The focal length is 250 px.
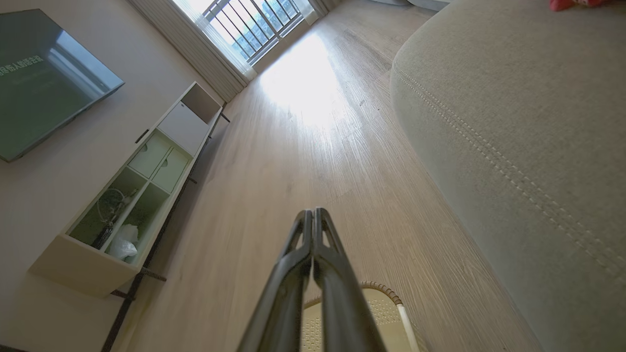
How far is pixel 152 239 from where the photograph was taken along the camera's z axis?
1266mm

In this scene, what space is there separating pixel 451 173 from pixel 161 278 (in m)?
1.419

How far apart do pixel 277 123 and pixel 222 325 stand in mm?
1199

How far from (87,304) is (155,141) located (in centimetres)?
95.3

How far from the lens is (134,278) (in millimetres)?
1438

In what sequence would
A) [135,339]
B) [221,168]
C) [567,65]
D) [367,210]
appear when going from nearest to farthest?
[567,65], [367,210], [135,339], [221,168]

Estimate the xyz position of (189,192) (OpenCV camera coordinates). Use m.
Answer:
(-0.972, 0.133, 1.960)

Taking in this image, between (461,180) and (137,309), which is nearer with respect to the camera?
(461,180)

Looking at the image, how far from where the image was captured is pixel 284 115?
5.545 ft

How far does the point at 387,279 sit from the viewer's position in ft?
1.829

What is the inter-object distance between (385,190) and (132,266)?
1157 millimetres

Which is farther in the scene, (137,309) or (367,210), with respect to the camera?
(137,309)

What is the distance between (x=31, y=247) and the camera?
3.587 ft

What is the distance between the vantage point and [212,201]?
154.2cm

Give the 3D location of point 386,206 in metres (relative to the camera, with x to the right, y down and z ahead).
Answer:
(0.199, 0.084, 0.684)

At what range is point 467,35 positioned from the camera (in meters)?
0.312

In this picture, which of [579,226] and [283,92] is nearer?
[579,226]

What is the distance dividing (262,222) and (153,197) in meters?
0.884

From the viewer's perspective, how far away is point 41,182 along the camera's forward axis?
125.3cm

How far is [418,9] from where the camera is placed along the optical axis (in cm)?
137.6

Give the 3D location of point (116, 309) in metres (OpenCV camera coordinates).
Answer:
(-1.045, 0.712, 1.290)

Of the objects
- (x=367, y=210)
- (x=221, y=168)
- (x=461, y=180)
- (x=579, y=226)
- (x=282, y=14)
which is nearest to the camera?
(x=579, y=226)

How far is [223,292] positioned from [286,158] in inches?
25.58
